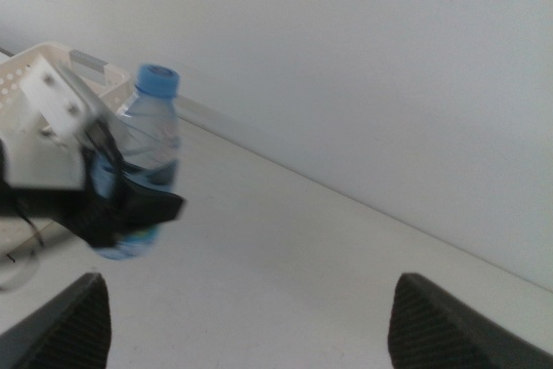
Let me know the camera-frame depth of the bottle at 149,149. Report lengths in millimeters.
336 millimeters
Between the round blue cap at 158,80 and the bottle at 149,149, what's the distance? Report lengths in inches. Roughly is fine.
2 inches
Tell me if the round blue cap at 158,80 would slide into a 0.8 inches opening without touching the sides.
no
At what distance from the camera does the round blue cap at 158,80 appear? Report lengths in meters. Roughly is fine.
0.34 meters
